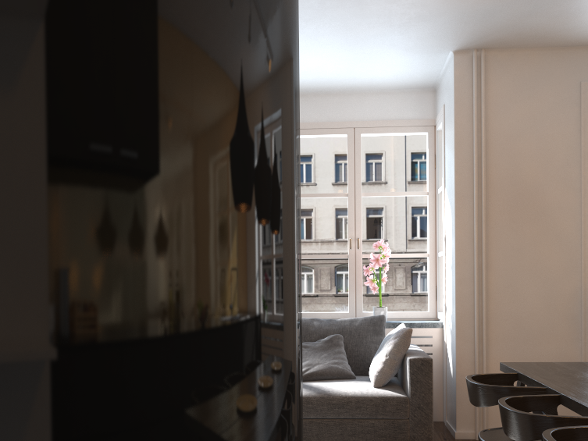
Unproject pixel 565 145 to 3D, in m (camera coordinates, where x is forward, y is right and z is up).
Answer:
(4.98, 1.93, 0.53)

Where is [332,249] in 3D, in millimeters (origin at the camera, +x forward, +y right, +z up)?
(60447, 3367, -2543)

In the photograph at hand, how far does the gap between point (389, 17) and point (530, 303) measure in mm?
2193

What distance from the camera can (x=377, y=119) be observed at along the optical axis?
606 cm

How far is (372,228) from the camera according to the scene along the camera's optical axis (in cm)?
5964

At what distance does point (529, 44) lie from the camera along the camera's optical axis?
4976 mm

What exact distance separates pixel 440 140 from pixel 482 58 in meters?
10.2

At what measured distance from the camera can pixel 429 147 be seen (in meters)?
6.00

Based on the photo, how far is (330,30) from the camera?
15.3ft

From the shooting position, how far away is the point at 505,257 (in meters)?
4.94

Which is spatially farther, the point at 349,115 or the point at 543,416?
the point at 349,115

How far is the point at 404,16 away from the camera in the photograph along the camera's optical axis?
14.6 feet

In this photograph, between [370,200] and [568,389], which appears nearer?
[568,389]

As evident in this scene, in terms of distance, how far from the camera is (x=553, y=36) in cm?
481

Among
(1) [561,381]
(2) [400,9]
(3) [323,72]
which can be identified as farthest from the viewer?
(3) [323,72]

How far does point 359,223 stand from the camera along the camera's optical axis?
598cm

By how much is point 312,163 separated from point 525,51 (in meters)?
56.9

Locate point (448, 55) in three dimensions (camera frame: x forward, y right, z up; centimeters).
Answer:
(518, 113, 120)

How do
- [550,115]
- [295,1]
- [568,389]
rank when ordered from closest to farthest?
1. [295,1]
2. [568,389]
3. [550,115]

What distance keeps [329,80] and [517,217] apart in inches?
74.7

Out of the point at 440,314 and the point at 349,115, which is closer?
the point at 440,314

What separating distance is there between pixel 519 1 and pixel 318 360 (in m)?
2.67

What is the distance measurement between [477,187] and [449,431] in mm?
1837
